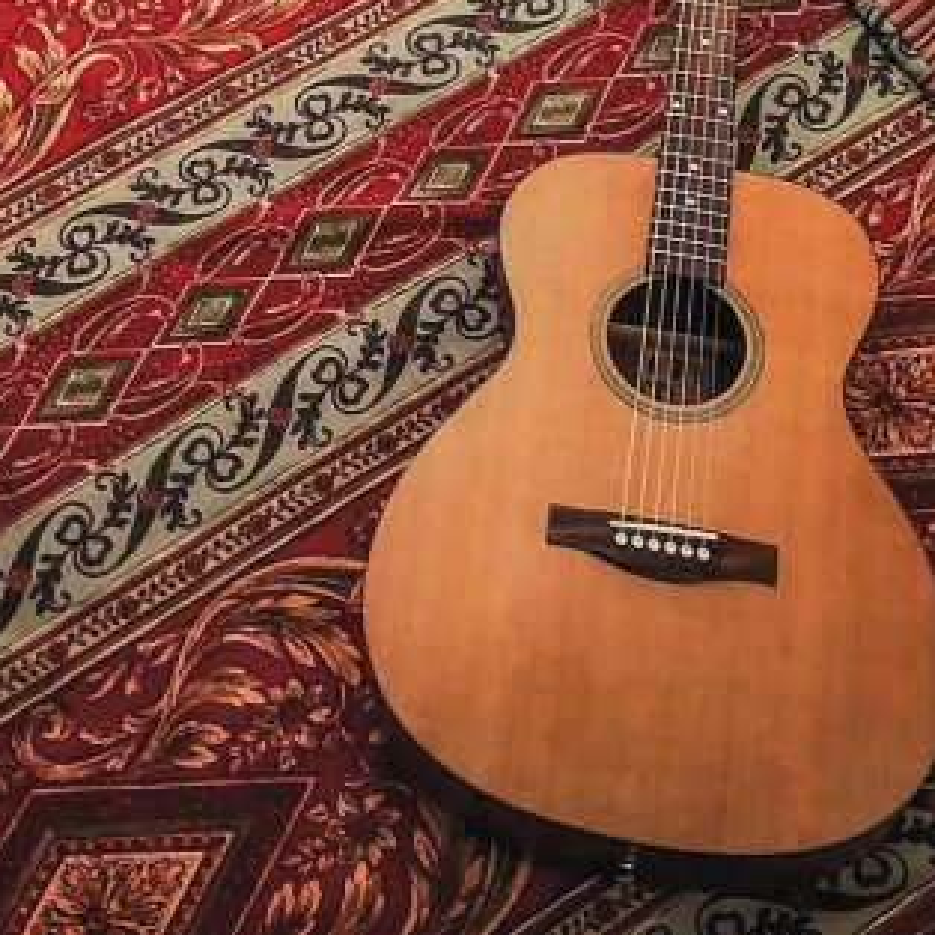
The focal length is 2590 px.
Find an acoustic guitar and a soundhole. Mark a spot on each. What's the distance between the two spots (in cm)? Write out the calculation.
Acoustic guitar: at (668, 486), depth: about 199.8 cm
Soundhole: at (677, 340), depth: about 207.0 cm
Gap across the image: about 11.3 cm
Depth gap = 207.0 - 199.8 = 7.2 cm
Distance = sqrt(gap across the image^2 + depth gap^2) = sqrt(11.3^2 + 7.2^2) = 13.4 cm
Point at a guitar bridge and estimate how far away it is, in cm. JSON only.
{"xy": [662, 546], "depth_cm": 197.0}
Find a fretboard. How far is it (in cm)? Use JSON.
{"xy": [701, 64], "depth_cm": 220.6}
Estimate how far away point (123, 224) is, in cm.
232.3
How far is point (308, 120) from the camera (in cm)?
237.0
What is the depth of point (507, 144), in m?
2.349
